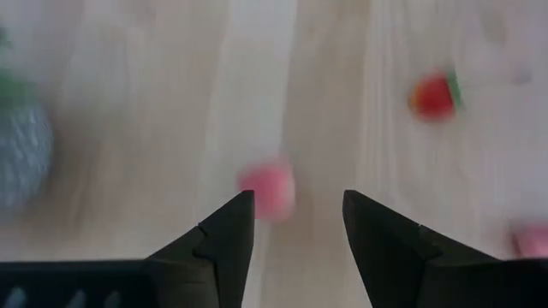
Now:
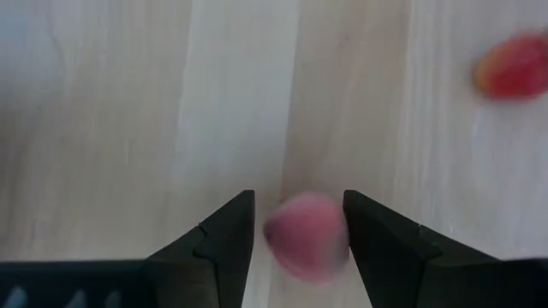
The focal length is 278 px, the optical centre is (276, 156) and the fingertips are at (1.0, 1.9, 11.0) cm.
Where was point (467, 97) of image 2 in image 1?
[406, 115]
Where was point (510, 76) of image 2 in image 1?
[433, 100]
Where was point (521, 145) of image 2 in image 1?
[445, 149]
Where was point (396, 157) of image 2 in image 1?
[359, 157]
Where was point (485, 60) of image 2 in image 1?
[416, 89]
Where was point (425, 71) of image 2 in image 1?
[375, 97]
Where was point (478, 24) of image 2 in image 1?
[411, 66]
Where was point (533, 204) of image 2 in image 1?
[455, 191]
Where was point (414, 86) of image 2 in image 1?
[369, 107]
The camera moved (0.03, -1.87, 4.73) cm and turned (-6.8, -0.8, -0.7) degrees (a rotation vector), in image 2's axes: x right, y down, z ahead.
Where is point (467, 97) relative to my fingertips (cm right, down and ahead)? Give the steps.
In image 1: (406, 115)
Lens distortion: small
Without the rotation = (406, 115) rotated by (6.8, 0.8, 0.7) degrees = (415, 82)
Disparity in x = 415 − 467 = -52 px
Pixels from centre = 415 − 276 = 139 px
Depth = (focal length × move right − pixels from centre × move ahead) / disparity = (278 × 0.03 − 139 × 4.73) / (-52) = (8.34 − 657.47) / (-52) = -649.13 / (-52) = 12.5 cm
Right of the camera = (x − centre x) × depth / focal length = (467 − 276) × 12.5 / 278 = 8.6 cm
Down from the camera = (y − centre y) × depth / focal length = (97 − 156) × 12.5 / 278 = -2.7 cm
From the fingertips = (right, down, depth) − fingertips = (8.6, -2.7, 12.5) − (1.0, 1.9, 11.0) = (7.6, -4.6, 1.5) cm
Between the fingers? no
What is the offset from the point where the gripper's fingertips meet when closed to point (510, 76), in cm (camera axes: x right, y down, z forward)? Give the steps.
In image 1: (433, 100)
Lens distortion: small
Without the rotation = (433, 100) rotated by (6.8, 0.8, 0.7) degrees = (444, 66)
Disparity in x = 444 − 510 = -66 px
Pixels from centre = 444 − 276 = 168 px
Depth = (focal length × move right − pixels from centre × move ahead) / disparity = (278 × 0.03 − 168 × 4.73) / (-66) = (8.34 − 794.64) / (-66) = -786.3 / (-66) = 11.9 cm
Right of the camera ≈ 10.2 cm
Down from the camera ≈ -3.5 cm
From the fingertips = (right, down, depth) − fingertips = (10.2, -3.5, 11.9) − (1.0, 1.9, 11.0) = (9.2, -5.4, 0.9) cm
Between the fingers? no
